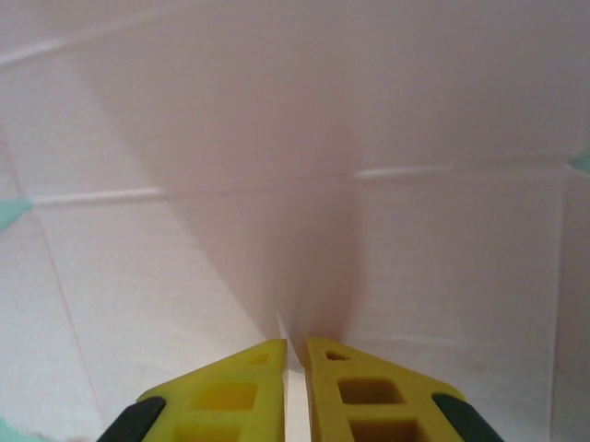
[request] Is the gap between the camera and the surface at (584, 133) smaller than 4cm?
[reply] no
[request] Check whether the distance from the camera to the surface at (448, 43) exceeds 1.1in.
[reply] yes
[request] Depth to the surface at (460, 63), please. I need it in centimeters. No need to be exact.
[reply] approximately 7cm
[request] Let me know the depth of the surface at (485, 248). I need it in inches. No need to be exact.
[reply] approximately 3in
